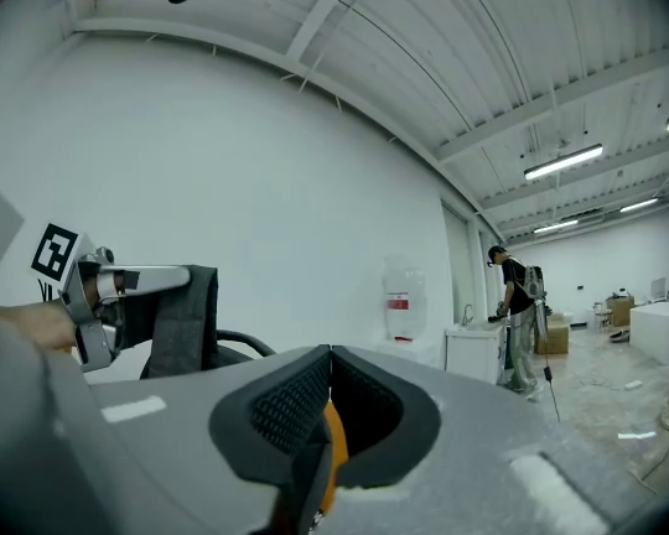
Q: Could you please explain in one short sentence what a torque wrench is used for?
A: A torque wrench is used to tighten bolts or nuts to a set torque.
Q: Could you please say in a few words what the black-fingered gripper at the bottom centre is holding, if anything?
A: Nothing clearly visible
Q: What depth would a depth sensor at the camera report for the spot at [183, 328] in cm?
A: It's about 16.3cm away.
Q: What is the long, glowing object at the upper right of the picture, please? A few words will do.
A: A ceiling light
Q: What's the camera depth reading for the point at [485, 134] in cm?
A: Roughly 138.9cm from the viewpoint.
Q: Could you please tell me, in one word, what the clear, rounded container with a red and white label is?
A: Bottle
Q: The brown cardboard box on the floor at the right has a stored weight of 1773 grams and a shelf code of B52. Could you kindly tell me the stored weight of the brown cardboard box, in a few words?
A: 1773 grams
